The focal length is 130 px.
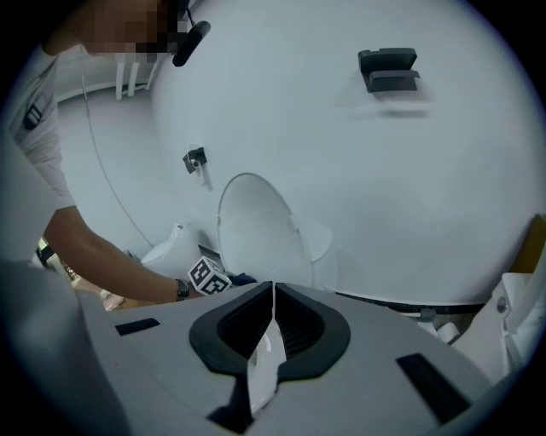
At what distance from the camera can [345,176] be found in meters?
0.42

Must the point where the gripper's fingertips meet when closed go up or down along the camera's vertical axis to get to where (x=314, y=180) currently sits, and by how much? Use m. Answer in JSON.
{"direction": "up", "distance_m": 0.209}

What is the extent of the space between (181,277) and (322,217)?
1.37 m

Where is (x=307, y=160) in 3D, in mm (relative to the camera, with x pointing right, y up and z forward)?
(123, 229, 468)

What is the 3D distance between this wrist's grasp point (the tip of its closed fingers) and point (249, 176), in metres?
0.26

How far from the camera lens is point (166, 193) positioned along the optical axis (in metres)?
1.34

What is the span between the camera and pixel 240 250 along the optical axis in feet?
1.44

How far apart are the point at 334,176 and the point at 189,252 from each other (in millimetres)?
1322

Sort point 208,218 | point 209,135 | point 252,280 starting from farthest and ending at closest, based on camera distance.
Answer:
point 208,218
point 209,135
point 252,280

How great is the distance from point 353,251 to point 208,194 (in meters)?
1.06

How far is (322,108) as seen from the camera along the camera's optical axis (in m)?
0.35

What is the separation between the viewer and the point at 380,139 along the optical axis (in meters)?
0.30

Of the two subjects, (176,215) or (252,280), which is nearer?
(252,280)

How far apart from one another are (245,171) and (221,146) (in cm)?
23.4

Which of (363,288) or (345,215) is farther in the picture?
(363,288)

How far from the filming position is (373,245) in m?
0.46

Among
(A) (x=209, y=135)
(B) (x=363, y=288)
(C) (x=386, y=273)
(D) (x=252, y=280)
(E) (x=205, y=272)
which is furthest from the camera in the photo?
(A) (x=209, y=135)

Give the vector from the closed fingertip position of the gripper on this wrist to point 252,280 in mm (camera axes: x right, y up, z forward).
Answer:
(-73, -155, 303)

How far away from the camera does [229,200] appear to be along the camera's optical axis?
0.38 m

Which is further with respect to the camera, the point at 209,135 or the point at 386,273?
the point at 209,135

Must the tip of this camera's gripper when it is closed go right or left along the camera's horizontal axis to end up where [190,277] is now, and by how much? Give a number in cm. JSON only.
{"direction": "left", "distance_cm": 21.0}

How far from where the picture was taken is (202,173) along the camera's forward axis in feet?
2.69

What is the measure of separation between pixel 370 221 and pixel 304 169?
1.088 ft

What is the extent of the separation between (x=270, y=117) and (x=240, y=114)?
0.18 metres

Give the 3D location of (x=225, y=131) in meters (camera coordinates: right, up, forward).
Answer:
(-0.275, 0.484, 0.604)

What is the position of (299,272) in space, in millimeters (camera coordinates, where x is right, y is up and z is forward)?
(59, -136, 311)

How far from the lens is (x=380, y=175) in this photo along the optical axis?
1.142ft
